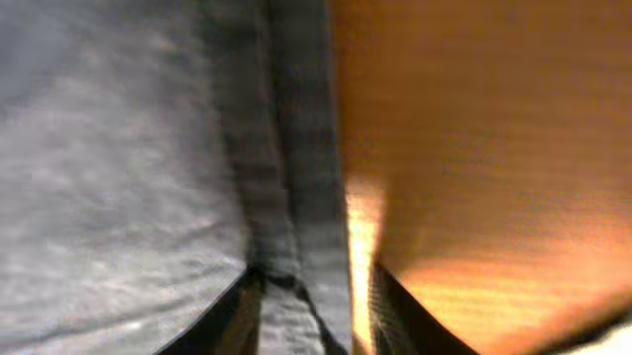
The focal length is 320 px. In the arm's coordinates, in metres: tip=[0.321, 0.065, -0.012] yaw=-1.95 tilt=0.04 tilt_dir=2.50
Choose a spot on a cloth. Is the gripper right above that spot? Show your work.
Cloth: pixel (287, 227)
Going straight down, the gripper lands at: (312, 290)
Gap right in the image ≈ -0.007 m
Gap up in the image ≈ 0.023 m
Image right, in the arm's axes = (cos(yaw), sin(yaw)) = (cos(-1.95), sin(-1.95)) = (-0.370, -0.929)
Image up, in the arm's axes = (-sin(yaw), cos(yaw)) = (0.929, -0.370)
Move = gap right · image right + gap up · image up = -0.007 · (-0.370, -0.929) + 0.023 · (0.929, -0.370) = (0.024, -0.002) m
New position = tip + move = (0.321, 0.065) + (0.024, -0.002) = (0.345, 0.063) m
Distance to move = √(0.024² + (-0.002)²) = 0.024 m
Lined up (within 0.02 m)? 0.024 ≥ 0.02, so no
